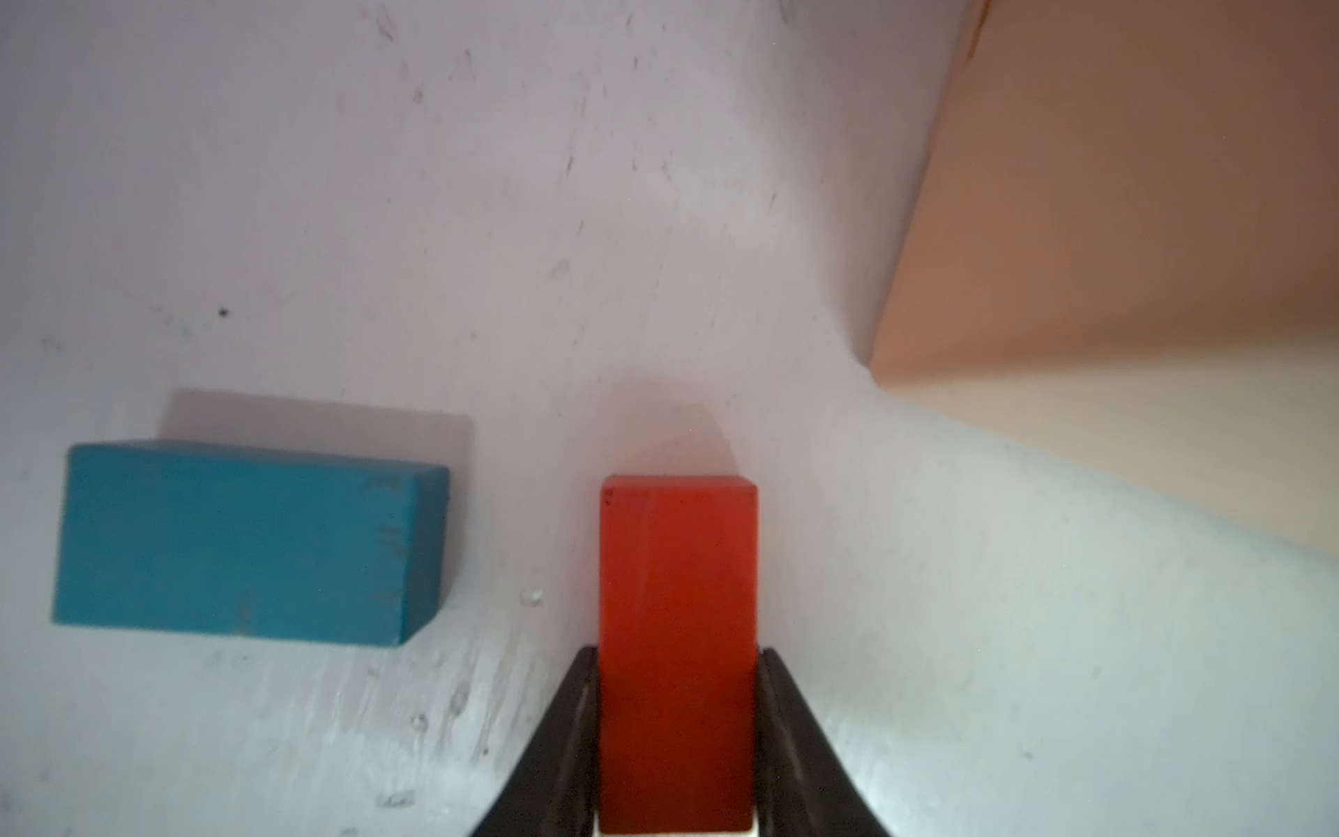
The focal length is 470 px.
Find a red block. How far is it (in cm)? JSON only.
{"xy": [676, 524], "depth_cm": 8.3}
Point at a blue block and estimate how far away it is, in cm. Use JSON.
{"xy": [211, 538], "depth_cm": 8.0}
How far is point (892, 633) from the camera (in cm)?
10.1
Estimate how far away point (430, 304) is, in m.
0.10
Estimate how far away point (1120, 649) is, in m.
0.10
